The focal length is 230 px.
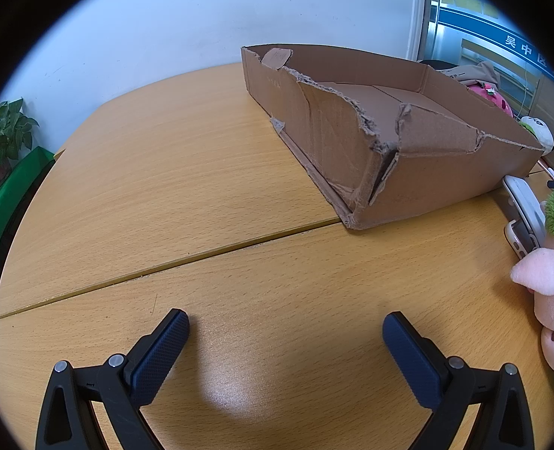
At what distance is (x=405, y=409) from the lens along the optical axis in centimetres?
7.4

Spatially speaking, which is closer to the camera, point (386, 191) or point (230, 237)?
point (386, 191)

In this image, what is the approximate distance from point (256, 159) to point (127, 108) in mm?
408

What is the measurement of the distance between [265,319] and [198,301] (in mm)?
39

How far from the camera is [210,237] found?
145 mm

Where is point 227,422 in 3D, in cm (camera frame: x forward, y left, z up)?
(7.6, 2.4, -9.2)

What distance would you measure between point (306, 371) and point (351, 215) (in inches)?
3.65

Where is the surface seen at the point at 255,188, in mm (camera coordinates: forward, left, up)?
(174, 16, 28)

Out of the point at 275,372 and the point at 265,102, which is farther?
the point at 265,102

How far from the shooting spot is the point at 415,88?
356 millimetres

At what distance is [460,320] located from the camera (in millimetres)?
100

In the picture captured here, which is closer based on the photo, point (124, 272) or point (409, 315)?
point (409, 315)

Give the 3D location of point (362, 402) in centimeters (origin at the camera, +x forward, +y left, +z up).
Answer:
(8.0, -4.1, -8.4)

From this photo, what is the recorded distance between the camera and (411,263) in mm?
129

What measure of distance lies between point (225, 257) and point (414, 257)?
0.122 metres

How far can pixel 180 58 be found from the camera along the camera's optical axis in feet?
1.808

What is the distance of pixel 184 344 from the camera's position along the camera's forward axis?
10.1 centimetres

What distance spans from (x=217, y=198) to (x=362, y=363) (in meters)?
0.144

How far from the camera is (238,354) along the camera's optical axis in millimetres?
99

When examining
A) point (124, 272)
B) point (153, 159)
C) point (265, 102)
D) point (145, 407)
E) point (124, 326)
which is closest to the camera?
point (145, 407)

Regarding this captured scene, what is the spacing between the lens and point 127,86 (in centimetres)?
54.7

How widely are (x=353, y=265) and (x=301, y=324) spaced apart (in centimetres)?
4.7

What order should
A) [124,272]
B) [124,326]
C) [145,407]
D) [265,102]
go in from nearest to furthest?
[145,407] → [124,326] → [124,272] → [265,102]
